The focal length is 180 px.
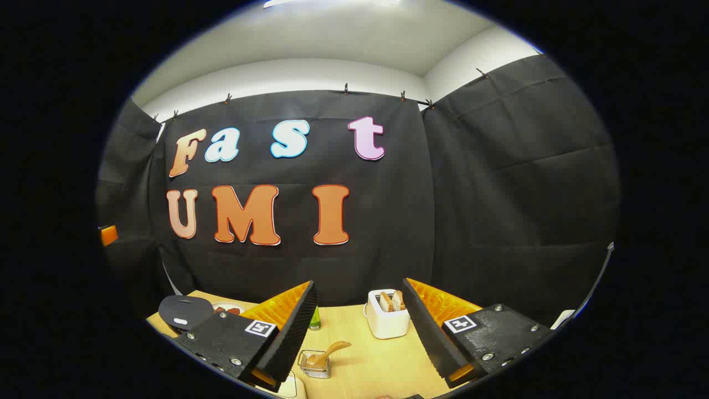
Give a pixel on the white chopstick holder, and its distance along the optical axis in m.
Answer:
[389,320], 0.416 m

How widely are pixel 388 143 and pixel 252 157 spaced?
0.690 m

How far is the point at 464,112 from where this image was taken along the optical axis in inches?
26.99

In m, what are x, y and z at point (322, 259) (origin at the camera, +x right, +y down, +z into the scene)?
(-0.155, 0.292, 0.767)

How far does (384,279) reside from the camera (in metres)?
0.806

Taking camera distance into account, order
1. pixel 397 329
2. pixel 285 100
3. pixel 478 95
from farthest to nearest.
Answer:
pixel 285 100
pixel 478 95
pixel 397 329

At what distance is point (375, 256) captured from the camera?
2.654 feet

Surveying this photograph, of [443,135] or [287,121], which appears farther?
[443,135]

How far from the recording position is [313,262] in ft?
2.489

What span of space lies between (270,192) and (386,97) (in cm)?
91.6

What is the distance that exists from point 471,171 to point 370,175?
1.617ft

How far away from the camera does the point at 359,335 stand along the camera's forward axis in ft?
1.556

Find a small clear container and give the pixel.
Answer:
(317,364)

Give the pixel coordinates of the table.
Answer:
(376, 360)

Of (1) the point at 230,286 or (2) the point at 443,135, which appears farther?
(2) the point at 443,135

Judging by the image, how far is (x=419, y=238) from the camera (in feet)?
2.751

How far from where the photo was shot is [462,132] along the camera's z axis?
0.719 m

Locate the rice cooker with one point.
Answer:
[184,311]

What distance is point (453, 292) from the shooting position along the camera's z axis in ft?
2.223

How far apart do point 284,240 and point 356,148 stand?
1.970 ft

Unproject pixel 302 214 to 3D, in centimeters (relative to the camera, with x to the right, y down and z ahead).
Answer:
(-24.0, 5.5, 76.1)
